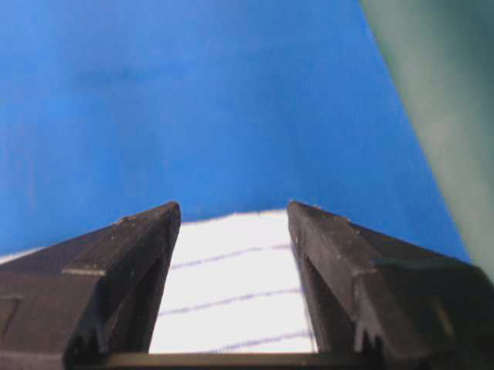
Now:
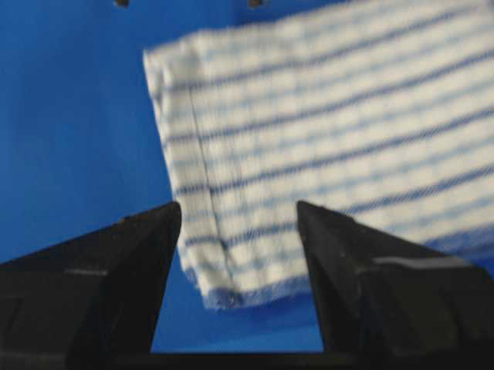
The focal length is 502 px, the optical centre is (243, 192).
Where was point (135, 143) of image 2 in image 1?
out of view
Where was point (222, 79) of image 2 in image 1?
out of view
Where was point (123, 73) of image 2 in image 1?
out of view
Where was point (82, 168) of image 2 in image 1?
out of view
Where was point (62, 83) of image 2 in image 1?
out of view
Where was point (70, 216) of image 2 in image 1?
out of view
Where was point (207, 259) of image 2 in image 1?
out of view
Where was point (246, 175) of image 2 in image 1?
out of view
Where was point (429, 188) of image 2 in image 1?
out of view
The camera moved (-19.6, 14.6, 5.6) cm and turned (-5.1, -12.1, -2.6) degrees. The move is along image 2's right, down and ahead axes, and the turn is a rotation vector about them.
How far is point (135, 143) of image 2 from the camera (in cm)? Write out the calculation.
Match in image 1: out of view, so can't triangulate
Estimated depth ≈ 26.7 cm
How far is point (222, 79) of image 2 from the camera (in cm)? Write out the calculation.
Match in image 1: out of view, so can't triangulate
Estimated depth ≈ 26.5 cm
